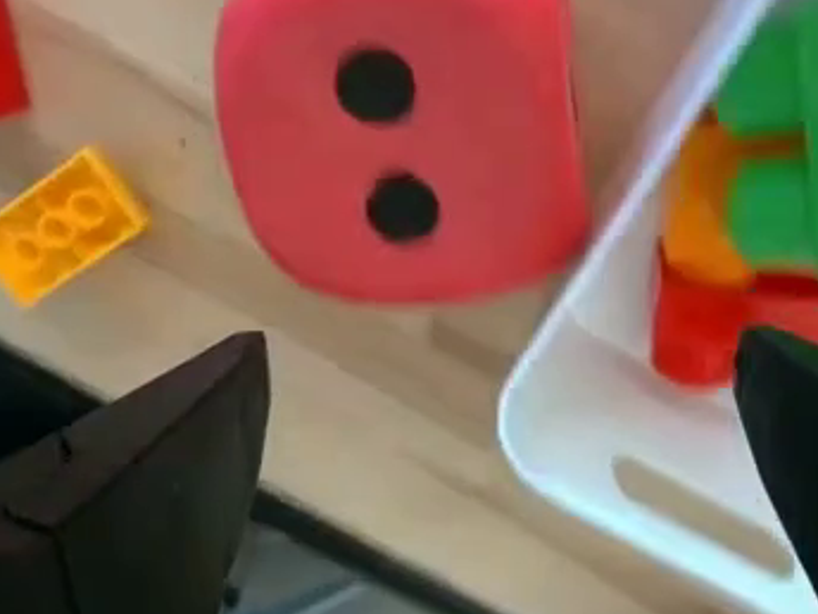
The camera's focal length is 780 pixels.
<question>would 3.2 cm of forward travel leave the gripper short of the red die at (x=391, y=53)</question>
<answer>Yes.</answer>
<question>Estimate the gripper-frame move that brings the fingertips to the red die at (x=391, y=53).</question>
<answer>It's 2.3 cm left, 3.6 cm up and 6.8 cm forward.</answer>
